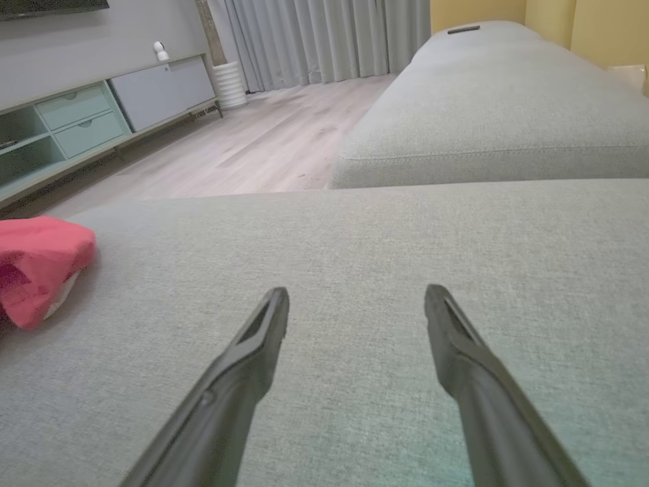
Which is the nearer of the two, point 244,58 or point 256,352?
point 256,352

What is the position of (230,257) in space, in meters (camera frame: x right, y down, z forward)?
(-0.076, 0.012, 0.281)

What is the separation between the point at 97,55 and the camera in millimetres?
2414

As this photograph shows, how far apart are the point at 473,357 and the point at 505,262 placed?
152 mm

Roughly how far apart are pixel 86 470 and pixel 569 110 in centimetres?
67.3

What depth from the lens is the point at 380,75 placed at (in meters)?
3.411

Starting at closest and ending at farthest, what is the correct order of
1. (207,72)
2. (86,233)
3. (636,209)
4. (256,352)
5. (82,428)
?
(256,352), (82,428), (636,209), (86,233), (207,72)

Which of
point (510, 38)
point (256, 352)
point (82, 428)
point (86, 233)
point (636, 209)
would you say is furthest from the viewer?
point (510, 38)

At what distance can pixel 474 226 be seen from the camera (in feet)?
0.805

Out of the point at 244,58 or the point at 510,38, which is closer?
the point at 510,38

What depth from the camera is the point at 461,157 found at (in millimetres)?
507

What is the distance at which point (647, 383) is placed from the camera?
122mm

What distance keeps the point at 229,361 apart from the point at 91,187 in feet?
7.693

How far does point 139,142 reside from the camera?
2806 mm

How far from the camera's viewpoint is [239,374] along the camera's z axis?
7.7 centimetres

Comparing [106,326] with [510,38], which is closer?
[106,326]

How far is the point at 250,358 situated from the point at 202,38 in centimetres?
387.9

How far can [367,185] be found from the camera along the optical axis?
0.573m

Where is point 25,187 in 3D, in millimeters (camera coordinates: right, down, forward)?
(-1467, -275, 1758)

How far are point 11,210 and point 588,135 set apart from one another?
2.529 metres

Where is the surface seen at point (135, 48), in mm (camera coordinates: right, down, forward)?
(-1395, -1443, 2685)

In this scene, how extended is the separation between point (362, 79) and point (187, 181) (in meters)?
2.369

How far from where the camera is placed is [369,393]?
0.149 m
